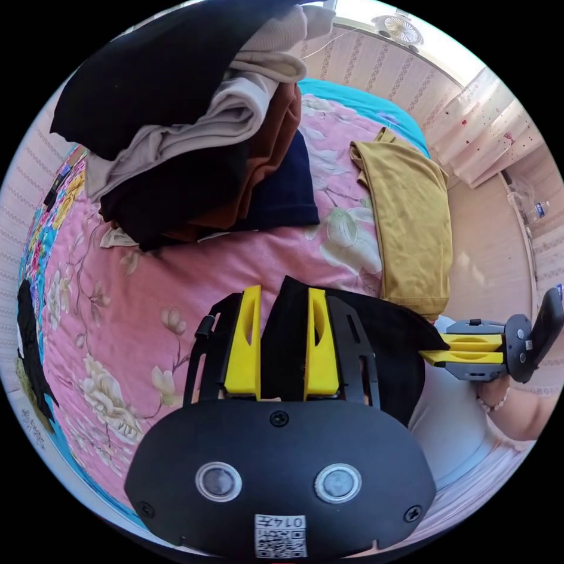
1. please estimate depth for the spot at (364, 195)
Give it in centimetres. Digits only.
22.2
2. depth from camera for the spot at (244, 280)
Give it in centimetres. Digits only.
18.7
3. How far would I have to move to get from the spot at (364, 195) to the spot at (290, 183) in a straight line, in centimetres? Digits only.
12.5
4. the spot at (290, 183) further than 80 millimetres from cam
Yes
